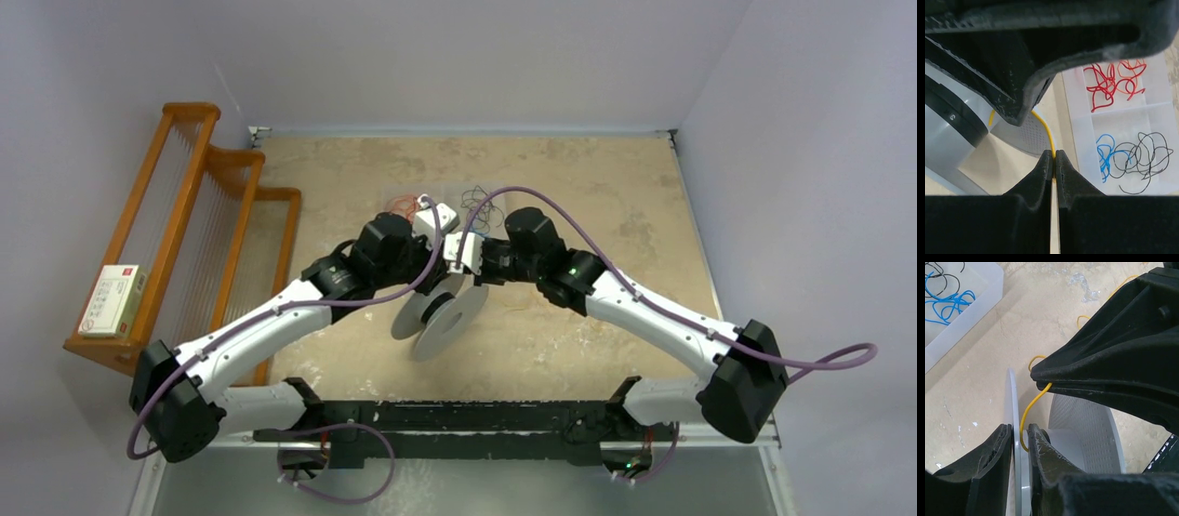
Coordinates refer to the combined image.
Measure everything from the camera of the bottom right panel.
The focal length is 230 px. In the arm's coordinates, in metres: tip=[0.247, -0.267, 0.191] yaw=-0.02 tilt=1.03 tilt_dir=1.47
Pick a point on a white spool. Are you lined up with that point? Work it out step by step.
White spool: at (1084, 421)
Going straight down, the gripper lands at: (1007, 432)
Gap right in the picture ~ 0.054 m
Gap up in the picture ~ 0.008 m
Picture right, in the arm's axes = (cos(yaw), sin(yaw)) = (cos(-0.02), sin(-0.02)) = (1.000, -0.020)
Picture up, in the arm's axes = (-sin(yaw), cos(yaw)) = (0.020, 1.000)
Move = gap right * picture right + gap up * picture up = 0.054 * (1.000, -0.020) + 0.008 * (0.020, 1.000) = (0.054, 0.007) m
Goal = tip + move = (0.247, -0.267) + (0.054, 0.007) = (0.301, -0.260) m
Length of the move = sqrt(0.054**2 + 0.007**2) = 0.054 m
Lined up (within 0.02 m)? 0.054 >= 0.02, so no
